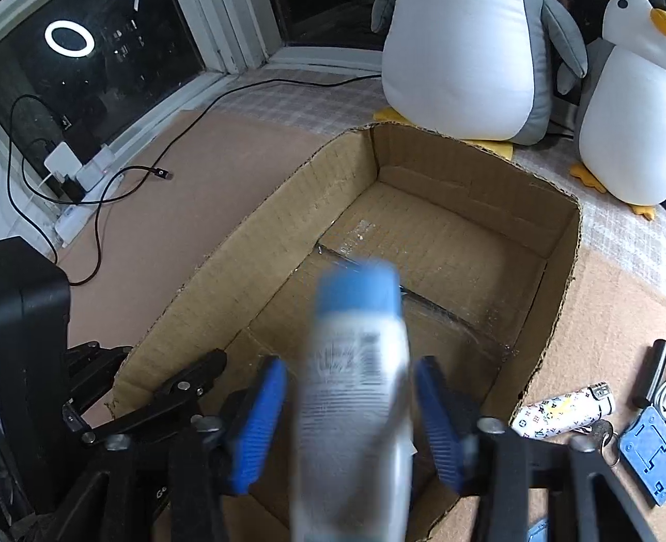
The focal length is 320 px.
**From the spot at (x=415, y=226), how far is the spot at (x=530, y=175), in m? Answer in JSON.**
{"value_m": 0.092}

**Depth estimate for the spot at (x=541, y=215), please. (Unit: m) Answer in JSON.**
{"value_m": 0.173}

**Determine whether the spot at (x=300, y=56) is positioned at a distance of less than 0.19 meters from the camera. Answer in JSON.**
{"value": false}

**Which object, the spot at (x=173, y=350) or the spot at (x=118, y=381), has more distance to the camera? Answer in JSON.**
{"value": "spot at (x=173, y=350)"}

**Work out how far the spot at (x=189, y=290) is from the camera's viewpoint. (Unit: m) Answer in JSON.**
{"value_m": 0.170}

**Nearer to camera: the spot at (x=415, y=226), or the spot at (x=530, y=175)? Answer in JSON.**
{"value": "spot at (x=530, y=175)"}

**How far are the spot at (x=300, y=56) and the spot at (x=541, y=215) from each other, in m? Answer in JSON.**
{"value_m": 0.466}

